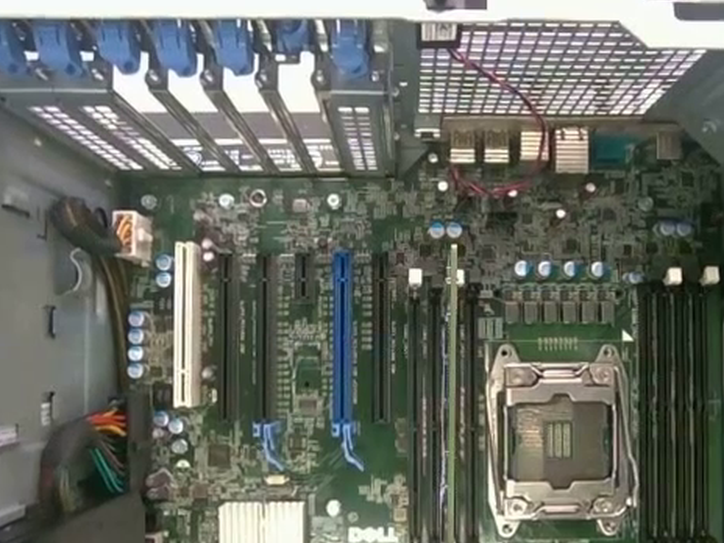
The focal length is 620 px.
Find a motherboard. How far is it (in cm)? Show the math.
Location: (342, 334)
Endpoints: (155, 415), (720, 392)
Size in pixels = √((720 − 155)² + (415 − 392)²) = 565 px
Physical size ≈ 30.3 cm
Depth = focal length × physical size ÷ size in pixels = 620 × 30.3 ÷ 565 = 33.2 cm
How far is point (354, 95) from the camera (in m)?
0.228
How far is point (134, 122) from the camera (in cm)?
25.7
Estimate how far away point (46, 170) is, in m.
0.265
